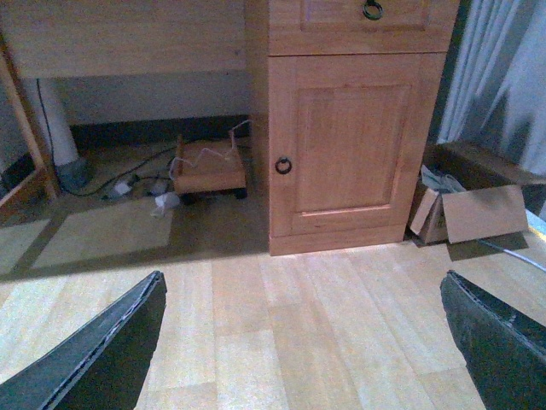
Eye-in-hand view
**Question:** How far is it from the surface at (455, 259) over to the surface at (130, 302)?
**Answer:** Around 40.3 inches.

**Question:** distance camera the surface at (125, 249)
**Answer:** Around 40.0 inches.

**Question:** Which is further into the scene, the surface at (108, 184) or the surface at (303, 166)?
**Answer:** The surface at (108, 184).

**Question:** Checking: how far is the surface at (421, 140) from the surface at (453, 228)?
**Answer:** Around 9.4 inches.

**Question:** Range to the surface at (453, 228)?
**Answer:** Around 34.0 inches.

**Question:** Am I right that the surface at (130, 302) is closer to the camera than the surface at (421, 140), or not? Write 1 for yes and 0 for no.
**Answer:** 1

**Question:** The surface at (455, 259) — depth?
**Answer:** Around 37.0 inches.

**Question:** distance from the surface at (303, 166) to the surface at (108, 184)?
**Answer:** Around 37.2 inches.

